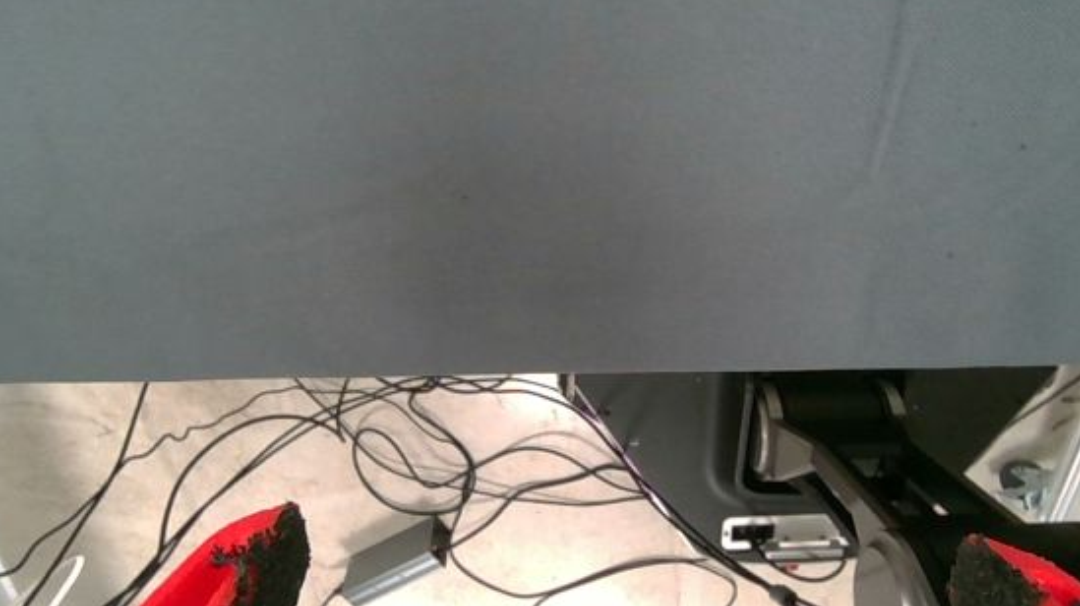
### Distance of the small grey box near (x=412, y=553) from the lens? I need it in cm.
136.3 centimetres

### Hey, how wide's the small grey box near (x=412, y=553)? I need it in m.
0.089 metres

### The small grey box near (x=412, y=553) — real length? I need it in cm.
21.4 centimetres

